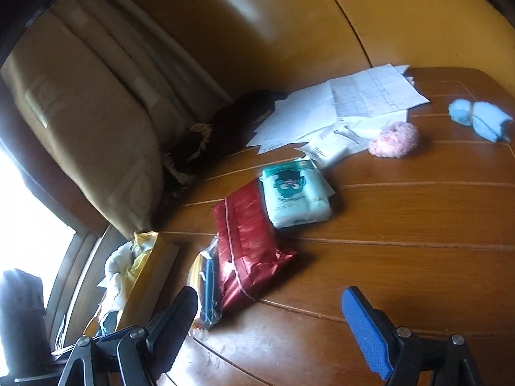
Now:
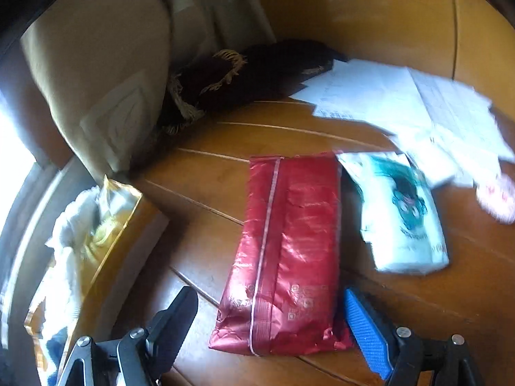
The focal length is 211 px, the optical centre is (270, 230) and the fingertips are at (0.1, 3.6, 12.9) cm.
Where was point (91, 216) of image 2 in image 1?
[129, 256]
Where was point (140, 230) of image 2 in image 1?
[158, 256]
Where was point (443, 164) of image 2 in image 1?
[337, 145]
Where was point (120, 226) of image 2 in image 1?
[147, 255]
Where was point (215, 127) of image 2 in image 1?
[202, 184]
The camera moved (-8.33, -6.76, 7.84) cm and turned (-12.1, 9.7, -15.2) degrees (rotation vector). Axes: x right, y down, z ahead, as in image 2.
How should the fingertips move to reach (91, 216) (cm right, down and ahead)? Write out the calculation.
Same point in image 1: (129, 256)
Lens distortion: noticeable, but triangulation still works here
Corrected for the turn = (129, 256) rotated by (12.1, -9.7, 15.2) degrees = (71, 163)
Shift in y = 163 - 216 = -53 px
Pixels from centre = 163 - 230 = -67 px
Depth = (focal length · move down - pixels from centre · move ahead) / shift = (211 · (-6.76) - (-67) · 7.84) / (-53) = (-1426.36 - (-525.28)) / (-53) = -901.08 / (-53) = 17.0 cm
Right of the camera ≈ -19.8 cm
Down from the camera ≈ -1.6 cm
From the fingertips = (right, down, depth) - fingertips = (-19.8, -1.6, 17.0) - (0.1, 3.6, 12.9) = (-19.9, -5.2, 4.1) cm
Between the fingers? no
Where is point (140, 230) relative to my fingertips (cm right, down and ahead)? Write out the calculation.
Same point in image 1: (158, 256)
Lens distortion: noticeable, but triangulation still works here
Corrected for the turn = (158, 256) rotated by (12.1, -9.7, 15.2) degrees = (109, 173)
Shift in y = 173 - 230 = -57 px
Pixels from centre = 173 - 230 = -57 px
Depth = (focal length · move down - pixels from centre · move ahead) / shift = (211 · (-6.76) - (-57) · 7.84) / (-57) = (-1426.36 - (-446.88)) / (-57) = -979.48 / (-57) = 17.2 cm
Right of the camera ≈ -12.3 cm
Down from the camera ≈ 0.0 cm
From the fingertips = (right, down, depth) - fingertips = (-12.3, 0.0, 17.2) - (0.1, 3.6, 12.9) = (-12.4, -3.6, 4.3) cm
Between the fingers? no
